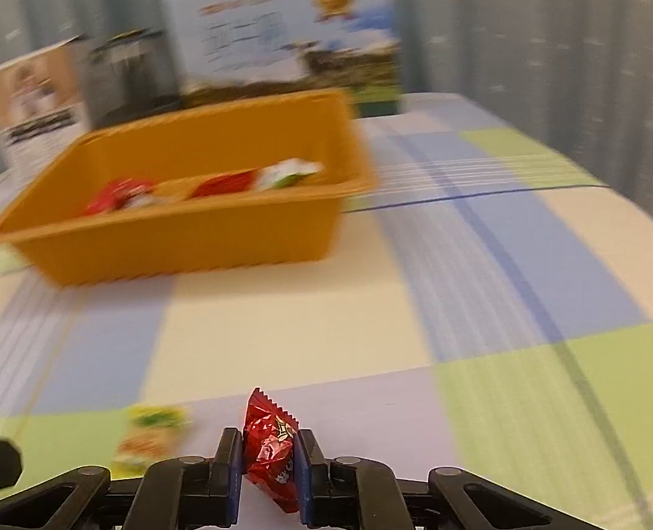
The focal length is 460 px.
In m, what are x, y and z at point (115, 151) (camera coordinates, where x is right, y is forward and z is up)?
(-0.208, 0.419, 0.121)

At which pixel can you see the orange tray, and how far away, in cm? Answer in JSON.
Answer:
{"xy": [176, 247], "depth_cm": 28.3}

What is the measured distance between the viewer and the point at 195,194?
34.3cm

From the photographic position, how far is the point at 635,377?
7.64 inches

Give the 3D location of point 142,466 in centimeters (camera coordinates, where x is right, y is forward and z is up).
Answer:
(-7.5, 16.5, -8.3)

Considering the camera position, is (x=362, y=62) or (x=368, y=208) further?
(x=362, y=62)

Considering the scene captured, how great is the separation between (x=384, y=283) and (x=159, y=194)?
0.823 feet

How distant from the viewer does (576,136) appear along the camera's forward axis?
0.908 meters

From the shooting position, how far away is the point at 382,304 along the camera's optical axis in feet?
0.856

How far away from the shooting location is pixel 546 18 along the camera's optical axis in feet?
2.259

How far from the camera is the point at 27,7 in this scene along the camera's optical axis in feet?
1.961

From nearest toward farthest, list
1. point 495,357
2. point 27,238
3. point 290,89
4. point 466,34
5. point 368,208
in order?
point 495,357
point 27,238
point 368,208
point 290,89
point 466,34

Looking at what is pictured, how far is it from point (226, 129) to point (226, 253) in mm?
179

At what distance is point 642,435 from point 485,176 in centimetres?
28.1

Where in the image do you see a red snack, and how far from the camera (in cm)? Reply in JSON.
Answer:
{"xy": [268, 451], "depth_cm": 12.5}

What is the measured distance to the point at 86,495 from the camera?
70mm

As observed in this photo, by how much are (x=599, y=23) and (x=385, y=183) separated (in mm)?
797

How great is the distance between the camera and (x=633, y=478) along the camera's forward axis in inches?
5.82

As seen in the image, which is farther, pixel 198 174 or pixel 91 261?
pixel 198 174
